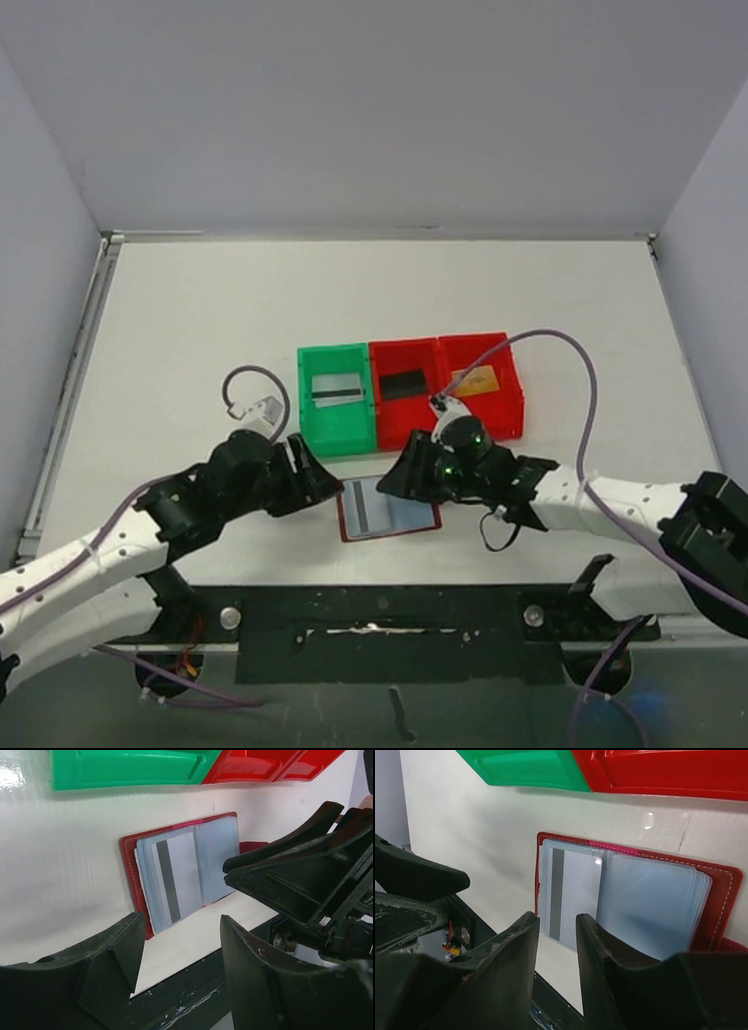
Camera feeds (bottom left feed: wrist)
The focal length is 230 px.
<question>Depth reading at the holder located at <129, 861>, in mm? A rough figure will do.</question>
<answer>203</answer>
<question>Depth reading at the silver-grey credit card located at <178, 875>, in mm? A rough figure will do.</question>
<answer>238</answer>
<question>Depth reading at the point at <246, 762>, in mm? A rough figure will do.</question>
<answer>206</answer>
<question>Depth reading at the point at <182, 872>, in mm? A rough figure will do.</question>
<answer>241</answer>
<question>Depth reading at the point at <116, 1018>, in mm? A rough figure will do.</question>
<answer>89</answer>
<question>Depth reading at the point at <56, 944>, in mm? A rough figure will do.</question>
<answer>183</answer>
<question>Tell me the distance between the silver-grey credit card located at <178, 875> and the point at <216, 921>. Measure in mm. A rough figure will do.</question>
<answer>108</answer>
